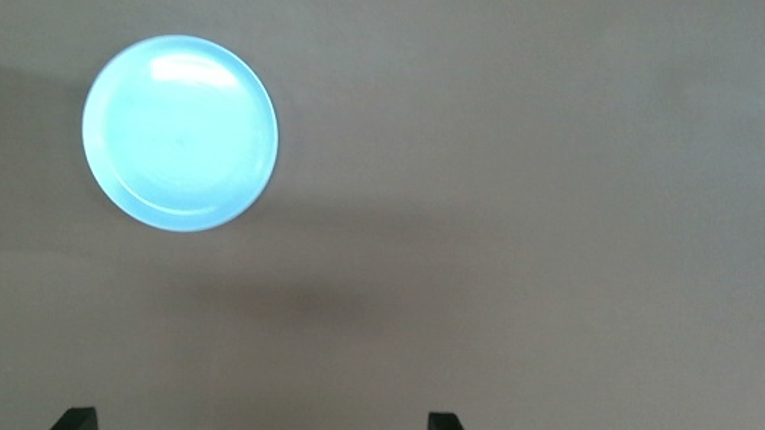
true width of the plate (inches):
7
